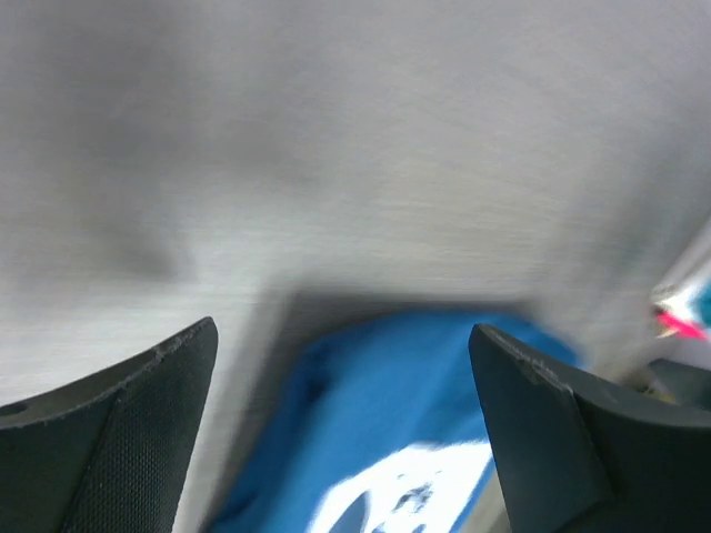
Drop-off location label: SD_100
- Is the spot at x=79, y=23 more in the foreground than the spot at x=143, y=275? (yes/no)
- Yes.
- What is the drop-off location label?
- The drop-off location label is SD_100.
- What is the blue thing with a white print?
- A piece of fabric
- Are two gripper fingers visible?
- Yes, two dark gripper fingers are visible.
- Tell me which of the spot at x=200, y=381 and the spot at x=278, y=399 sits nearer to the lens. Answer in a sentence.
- From the camera's viewpoint, the closer of the spot at x=200, y=381 and the spot at x=278, y=399 is the spot at x=200, y=381.
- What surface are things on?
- They are on a plain grey surface.
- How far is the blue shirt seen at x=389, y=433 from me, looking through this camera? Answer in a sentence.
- The camera depth at the blue shirt seen at x=389, y=433 is 9.1 inches.
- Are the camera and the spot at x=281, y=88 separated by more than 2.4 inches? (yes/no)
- Yes.
